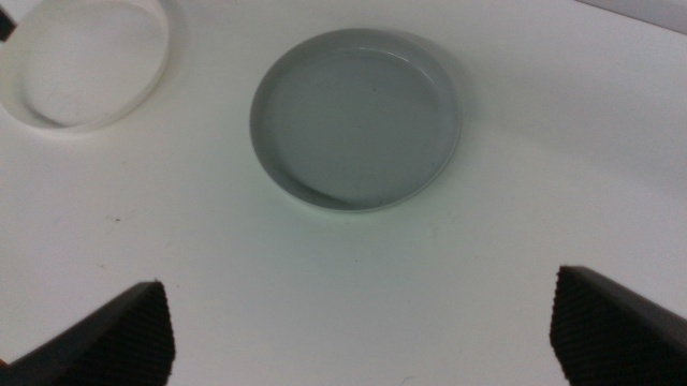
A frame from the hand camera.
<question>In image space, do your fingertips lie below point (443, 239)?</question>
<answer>Yes.</answer>
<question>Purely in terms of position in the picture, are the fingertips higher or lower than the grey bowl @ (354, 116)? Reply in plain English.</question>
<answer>The fingertips are lower in the picture.</answer>
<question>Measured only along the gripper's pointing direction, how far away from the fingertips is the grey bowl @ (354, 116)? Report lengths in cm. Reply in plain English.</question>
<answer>34.6cm from the fingertips.</answer>
